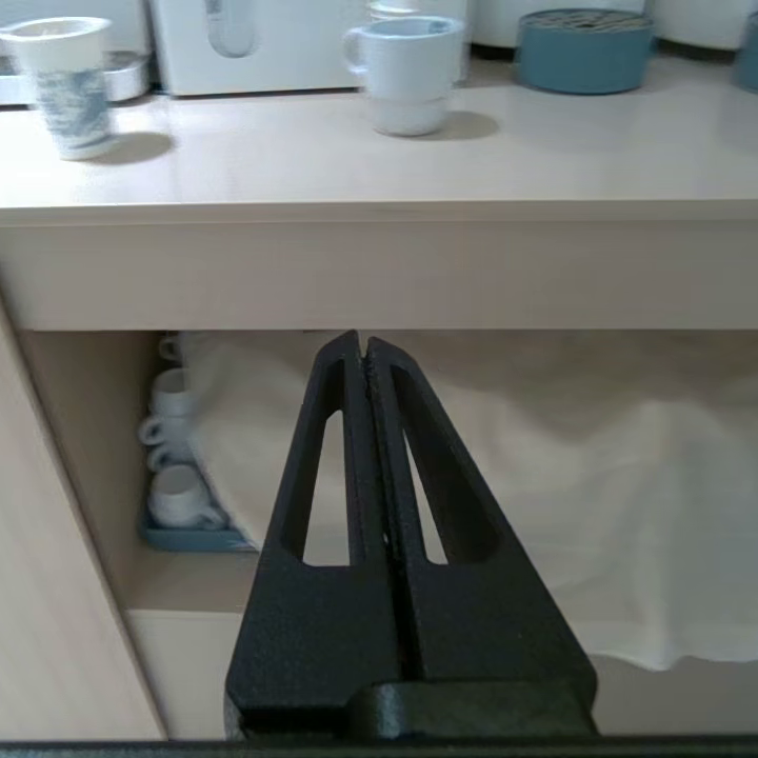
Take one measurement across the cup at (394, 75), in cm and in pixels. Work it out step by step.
Actual size ≈ 7.3 cm
Edges: (359, 75), (456, 75)
Apparent size = 456 - 359 = 97 px
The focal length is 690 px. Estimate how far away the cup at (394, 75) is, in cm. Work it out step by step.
Distance = focal length * actual size / apparent size = 690 * 7.3 / 97 = 51.9 cm
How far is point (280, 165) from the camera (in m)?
0.507
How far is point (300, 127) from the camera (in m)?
0.569
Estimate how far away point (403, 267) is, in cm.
48.1
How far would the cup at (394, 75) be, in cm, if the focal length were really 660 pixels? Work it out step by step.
Distance = focal length * actual size / apparent size = 660 * 7.3 / 97 = 49.7 cm
